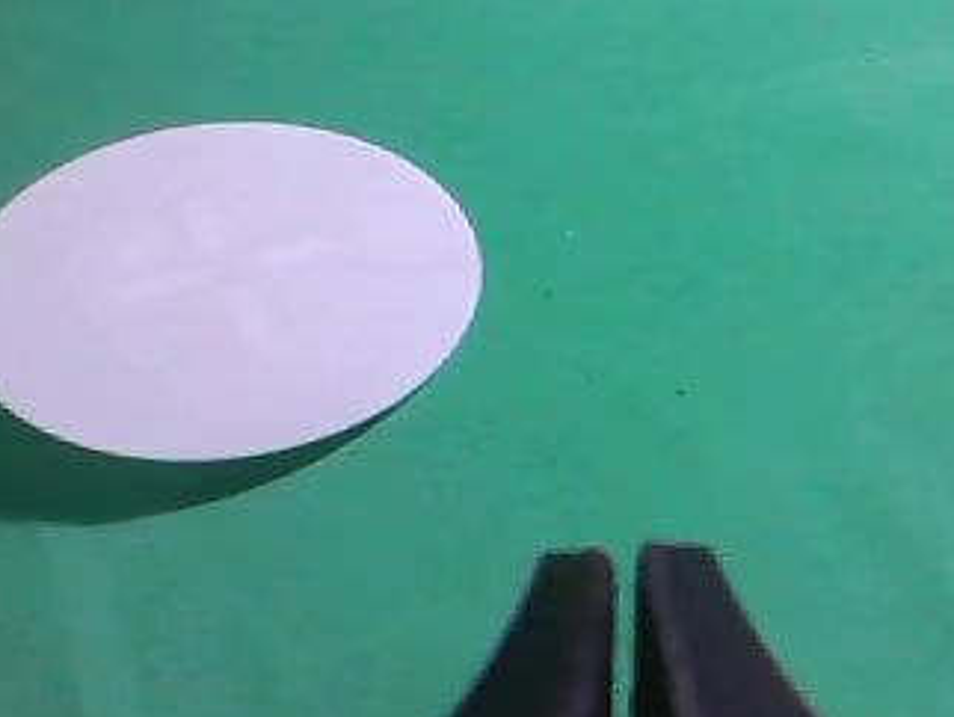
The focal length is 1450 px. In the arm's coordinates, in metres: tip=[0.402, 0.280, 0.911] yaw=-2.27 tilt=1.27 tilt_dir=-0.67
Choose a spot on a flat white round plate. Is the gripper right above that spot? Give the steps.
Flat white round plate: pixel (223, 282)
Spot straight below the gripper: below the image
Gap right in the image ~ -0.102 m
Gap up in the image ~ 0.194 m
Image right, in the arm's axes = (cos(yaw), sin(yaw)) = (cos(-2.27), sin(-2.27)) = (-0.644, -0.765)
Image up, in the arm's axes = (-sin(yaw), cos(yaw)) = (0.765, -0.644)
Move = gap right * image right + gap up * image up = -0.102 * (-0.644, -0.765) + 0.194 * (0.765, -0.644) = (0.214, -0.047) m
Target = tip + move = (0.402, 0.280) + (0.214, -0.047) = (0.616, 0.233) m
Distance to move = sqrt(0.214**2 + (-0.047)**2) = 0.219 m
Lined up (within 0.02 m)? 0.219 >= 0.02, so no
